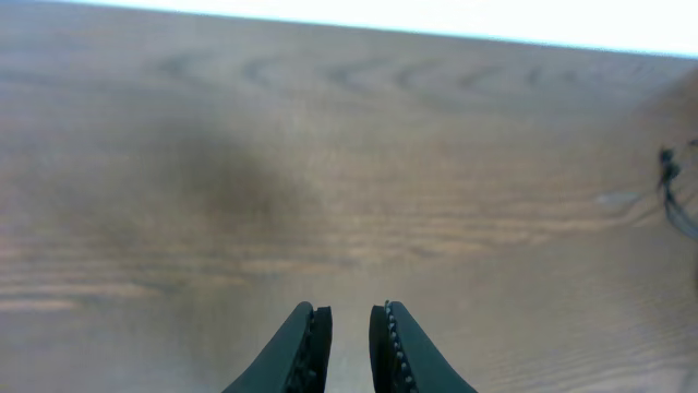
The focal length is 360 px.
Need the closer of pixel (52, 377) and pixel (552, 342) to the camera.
pixel (52, 377)
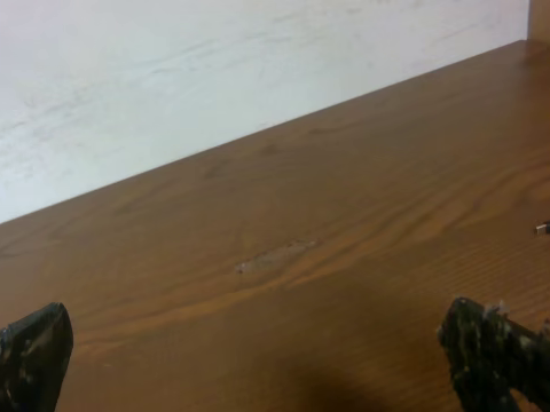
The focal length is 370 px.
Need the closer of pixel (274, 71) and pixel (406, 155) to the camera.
pixel (406, 155)
